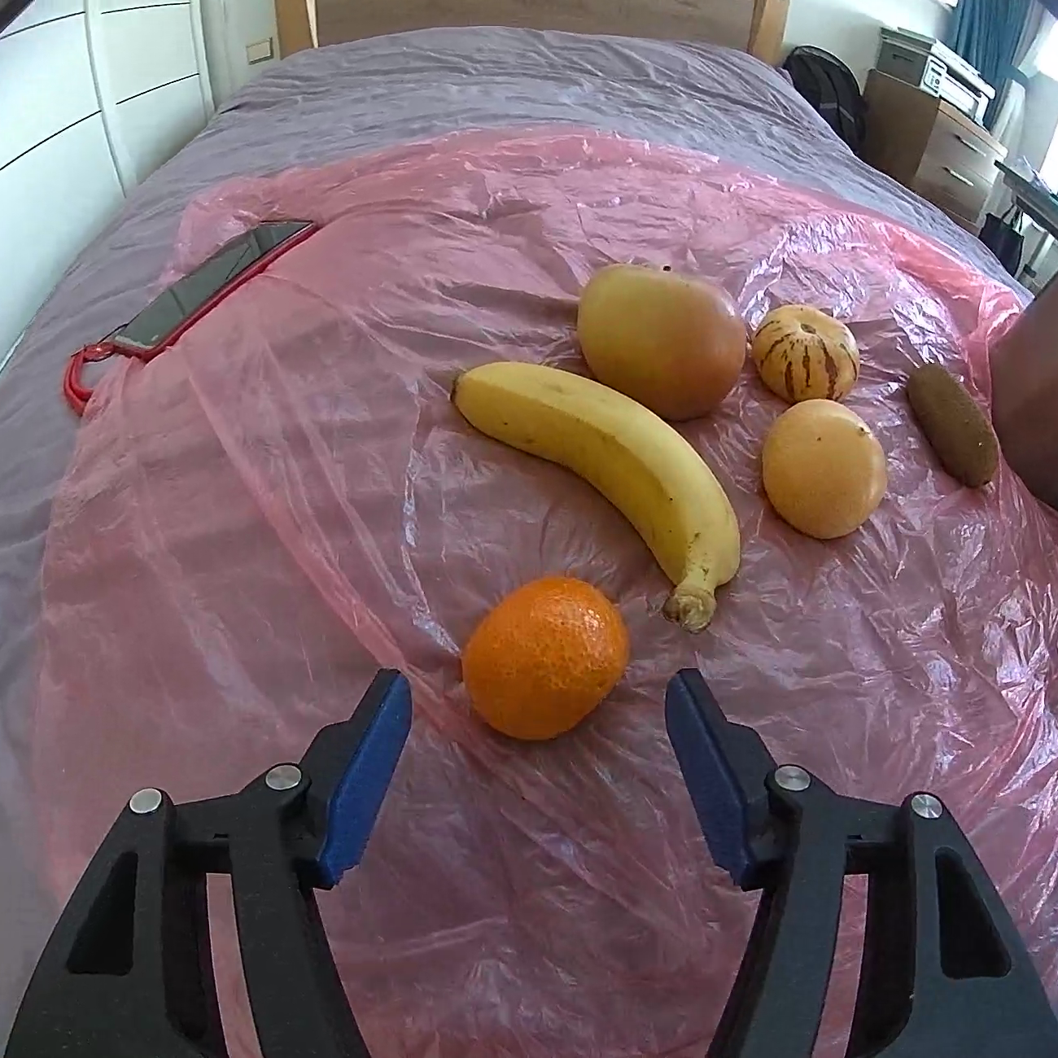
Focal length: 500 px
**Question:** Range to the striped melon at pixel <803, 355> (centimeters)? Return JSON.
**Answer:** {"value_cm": 18.4}

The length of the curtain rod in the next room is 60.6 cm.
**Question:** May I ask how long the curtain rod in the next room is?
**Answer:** 60.6 cm

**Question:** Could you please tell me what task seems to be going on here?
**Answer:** The gripper seems to be about to pick up a piece of fruit.

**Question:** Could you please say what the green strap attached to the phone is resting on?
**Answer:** The strap is red, and it rests on the bed.

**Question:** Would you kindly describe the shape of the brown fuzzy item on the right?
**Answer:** It is a long, narrow oval.

